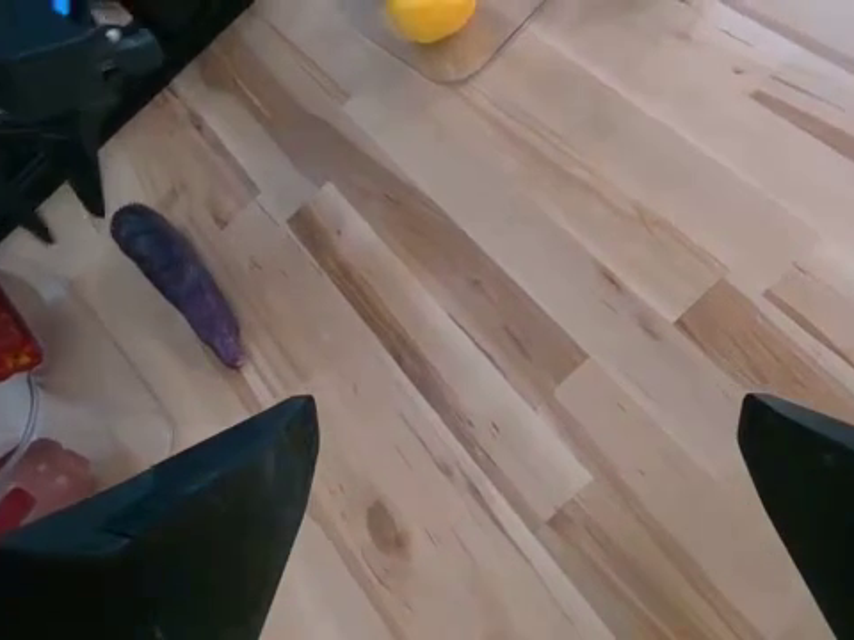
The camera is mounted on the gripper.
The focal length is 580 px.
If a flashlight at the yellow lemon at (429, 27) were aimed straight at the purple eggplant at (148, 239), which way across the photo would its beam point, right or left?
left

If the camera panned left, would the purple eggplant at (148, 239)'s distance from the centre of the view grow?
no

